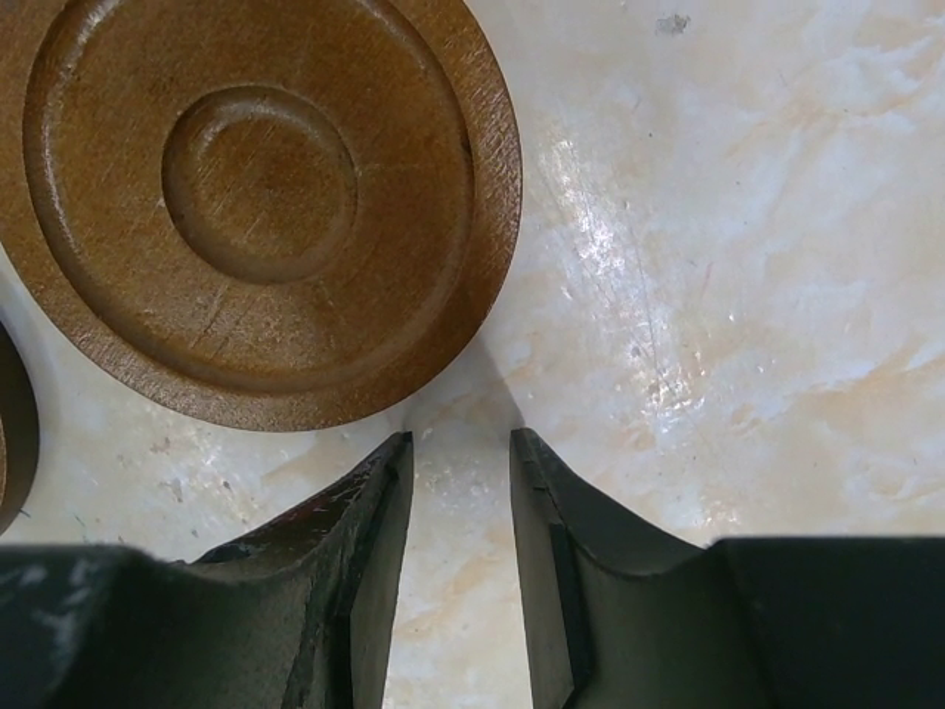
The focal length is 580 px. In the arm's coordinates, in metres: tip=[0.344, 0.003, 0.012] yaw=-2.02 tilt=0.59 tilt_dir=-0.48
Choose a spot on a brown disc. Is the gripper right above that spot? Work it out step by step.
Brown disc: at (260, 192)
Going straight down, the gripper lands at: (457, 436)
Gap right in the image ~ -0.043 m
Gap up in the image ~ 0.061 m
Image right, in the arm's axes = (cos(yaw), sin(yaw)) = (cos(-2.02), sin(-2.02)) = (-0.434, -0.901)
Image up, in the arm's axes = (-sin(yaw), cos(yaw)) = (0.901, -0.434)
Move = gap right * image right + gap up * image up = -0.043 * (-0.434, -0.901) + 0.061 * (0.901, -0.434) = (0.074, 0.012) m
Target = tip + move = (0.344, 0.003) + (0.074, 0.012) = (0.418, 0.015) m
Distance to move = sqrt(0.074**2 + 0.012**2) = 0.075 m
Lined up (within 0.02 m)? 0.075 >= 0.02, so no
